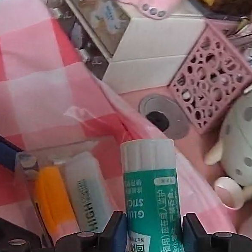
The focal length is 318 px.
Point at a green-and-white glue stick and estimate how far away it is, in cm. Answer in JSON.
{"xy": [153, 208], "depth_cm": 12.8}
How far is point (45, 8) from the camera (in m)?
0.29
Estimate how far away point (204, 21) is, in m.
0.29
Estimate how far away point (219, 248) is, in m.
0.10
